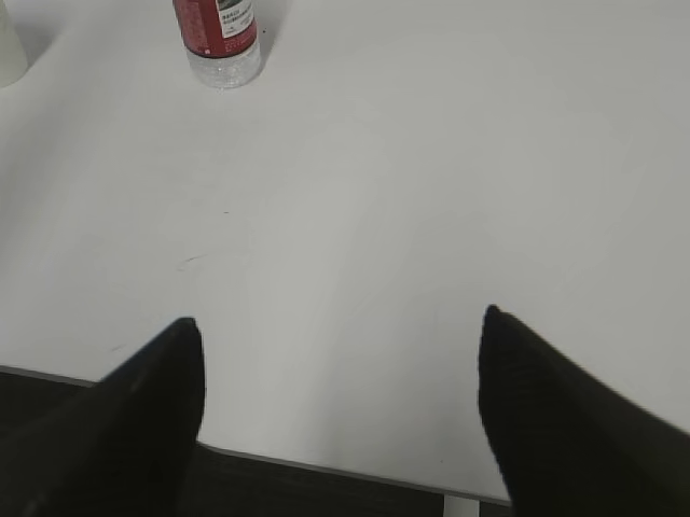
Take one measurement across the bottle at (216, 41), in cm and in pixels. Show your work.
Physical size ≈ 6.1 cm
Edges: (184, 46), (257, 36)
Apparent size = √((257 − 184)² + (46 − 36)²) = 74 px
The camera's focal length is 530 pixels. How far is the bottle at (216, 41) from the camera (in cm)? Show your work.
Depth = focal length × physical size ÷ apparent size = 530 × 6.1 ÷ 74 = 43.7 cm
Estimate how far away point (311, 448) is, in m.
0.309
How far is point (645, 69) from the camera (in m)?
0.509
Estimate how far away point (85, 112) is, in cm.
46.0
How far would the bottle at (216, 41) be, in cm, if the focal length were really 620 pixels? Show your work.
Depth = focal length × physical size ÷ apparent size = 620 × 6.1 ÷ 74 = 51.1 cm
